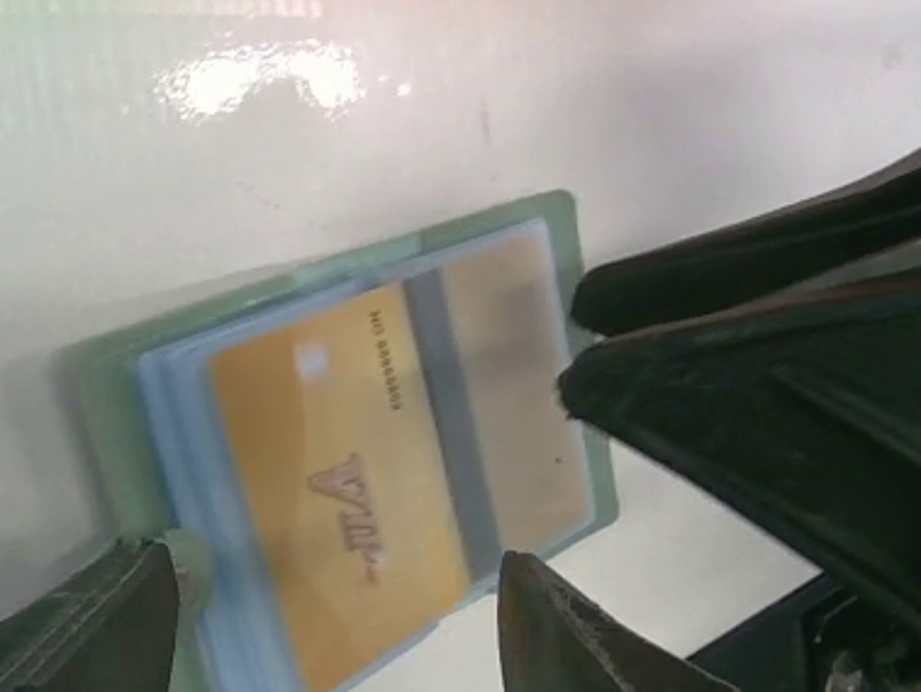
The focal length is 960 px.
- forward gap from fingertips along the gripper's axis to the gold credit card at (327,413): 0.067 m
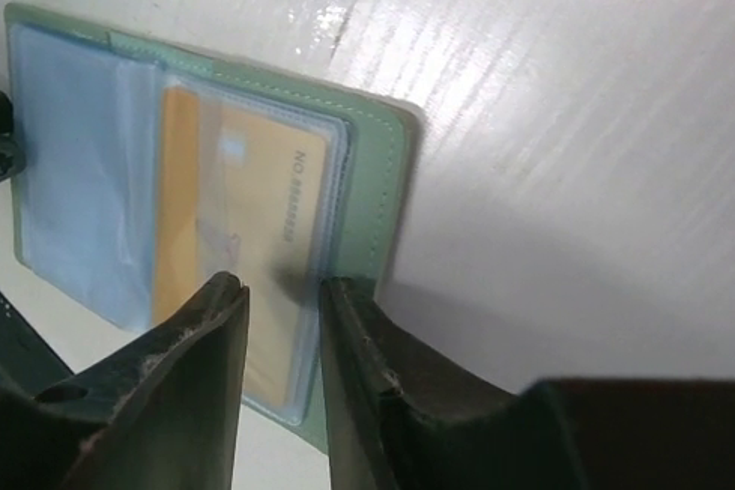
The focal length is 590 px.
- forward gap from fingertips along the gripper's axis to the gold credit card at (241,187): 0.028 m
